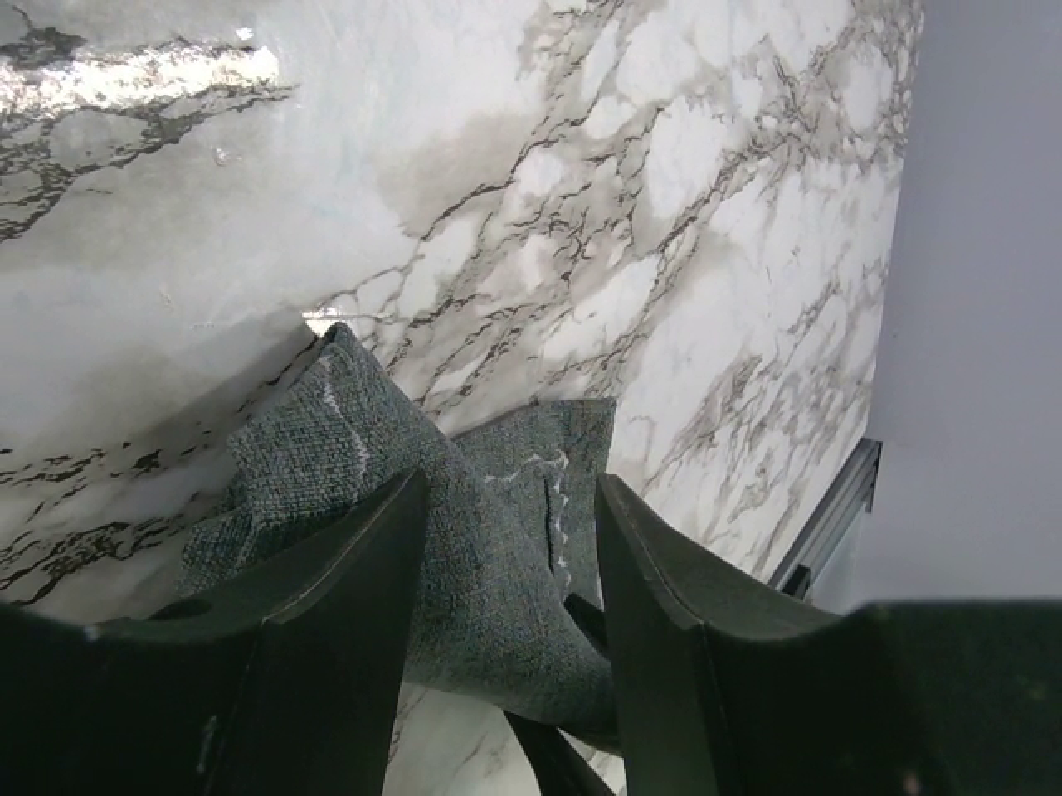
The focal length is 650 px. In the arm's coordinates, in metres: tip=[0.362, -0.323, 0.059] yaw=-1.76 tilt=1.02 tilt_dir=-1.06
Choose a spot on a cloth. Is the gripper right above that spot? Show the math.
Cloth: at (495, 637)
Going straight down, the gripper lands at: (439, 464)
Gap right in the image ≈ 0.005 m
Gap up in the image ≈ -0.048 m
Image right, in the arm's axes = (cos(yaw), sin(yaw)) = (cos(-1.76), sin(-1.76)) = (-0.188, -0.982)
Image up, in the arm's axes = (-sin(yaw), cos(yaw)) = (0.982, -0.188)
Move = gap right × image right + gap up × image up = 0.005 × (-0.188, -0.982) + (-0.048) × (0.982, -0.188) = (-0.048, 0.004) m
New position = tip + move = (0.362, -0.323) + (-0.048, 0.004) = (0.314, -0.319) m
Length of the move = √((-0.048)² + 0.004²) = 0.048 m
Lined up (within 0.02 m)? 0.048 ≥ 0.02, so no
